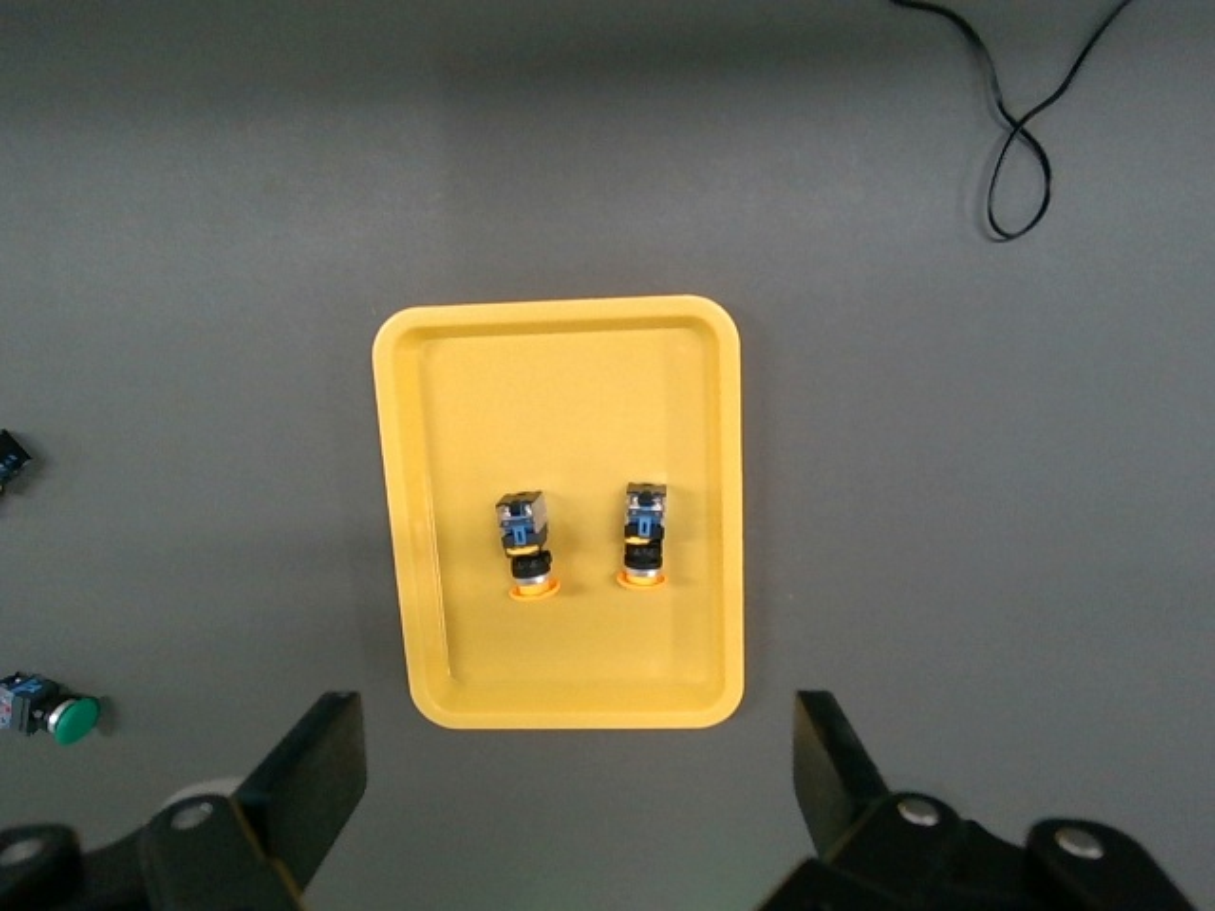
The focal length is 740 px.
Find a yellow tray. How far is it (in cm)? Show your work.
Pixel: (568, 382)
Edges: (556, 302), (564, 727)
Size in pixels = sqrt((564 - 556)^2 + (727 - 302)^2) = 425 px
True size: about 33.5 cm
Distance from the camera = focal length * true size / size in pixels = 740 * 33.5 / 425 = 58.3 cm
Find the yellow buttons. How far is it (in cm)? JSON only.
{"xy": [526, 543], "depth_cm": 53.9}
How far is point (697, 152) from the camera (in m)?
0.518
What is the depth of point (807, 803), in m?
0.137
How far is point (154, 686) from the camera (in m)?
0.637
